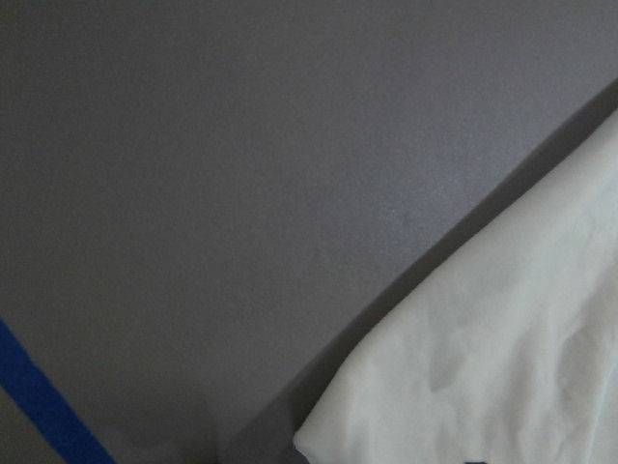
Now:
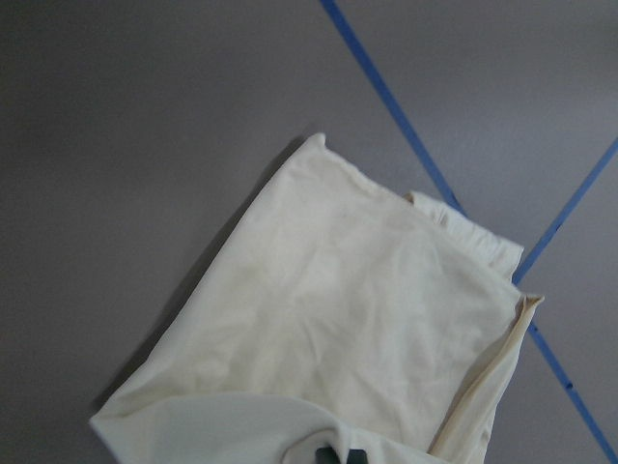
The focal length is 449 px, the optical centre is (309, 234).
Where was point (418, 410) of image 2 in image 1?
out of view
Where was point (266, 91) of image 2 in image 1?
out of view
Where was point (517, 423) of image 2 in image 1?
out of view
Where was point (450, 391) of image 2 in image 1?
out of view
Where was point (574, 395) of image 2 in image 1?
out of view
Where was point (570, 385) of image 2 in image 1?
out of view
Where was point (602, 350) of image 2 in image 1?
out of view
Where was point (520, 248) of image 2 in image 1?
out of view
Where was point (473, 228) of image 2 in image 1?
out of view
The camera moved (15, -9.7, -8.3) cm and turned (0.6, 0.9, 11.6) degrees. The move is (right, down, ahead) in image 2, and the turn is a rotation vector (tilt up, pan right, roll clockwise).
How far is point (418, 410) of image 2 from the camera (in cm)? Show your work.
In image 1: out of view, so can't triangulate
Depth ≈ 34.4 cm
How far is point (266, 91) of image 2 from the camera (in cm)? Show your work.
In image 1: out of view, so can't triangulate
Depth ≈ 29.2 cm
